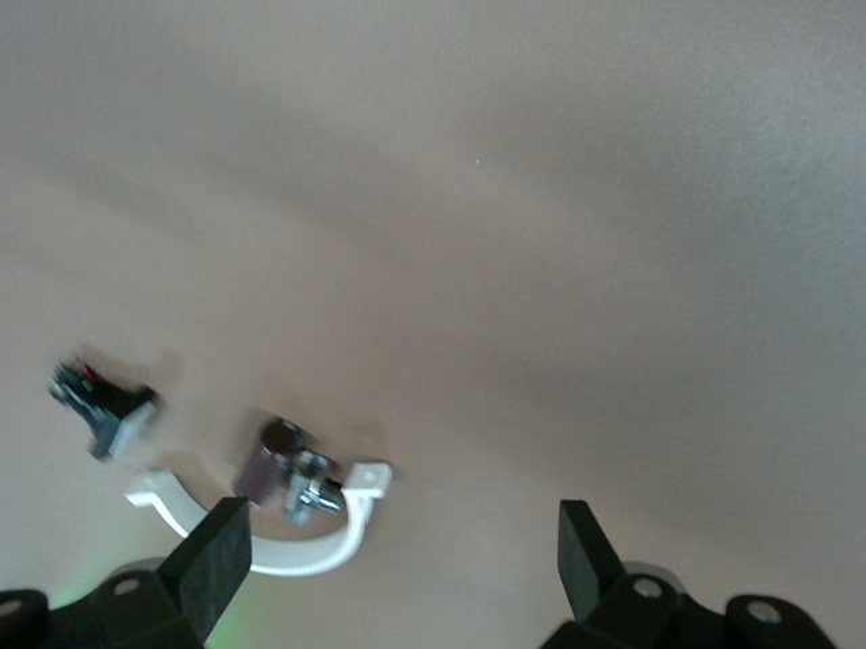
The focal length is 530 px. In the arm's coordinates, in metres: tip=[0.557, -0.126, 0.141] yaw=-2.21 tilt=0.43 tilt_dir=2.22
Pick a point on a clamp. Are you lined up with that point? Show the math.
Clamp: pixel (305, 549)
Spot straight below the gripper: (451, 315)
Error right in the picture ≈ -0.115 m
Error up in the picture ≈ -0.210 m
Picture right, in the arm's axes = (cos(yaw), sin(yaw)) = (cos(-2.21), sin(-2.21)) = (-0.597, -0.803)
Picture up, in the arm's axes = (-sin(yaw), cos(yaw)) = (0.803, -0.597)
Move = error right · picture right + error up · picture up = -0.115 · (-0.597, -0.803) + (-0.210) · (0.803, -0.597) = (-0.100, 0.218) m
New position = tip + move = (0.557, -0.126) + (-0.100, 0.218) = (0.457, 0.092) m
Distance to move = √((-0.100)² + 0.218²) = 0.240 m
Lined up (within 0.02 m)? 0.240 ≥ 0.02, so no
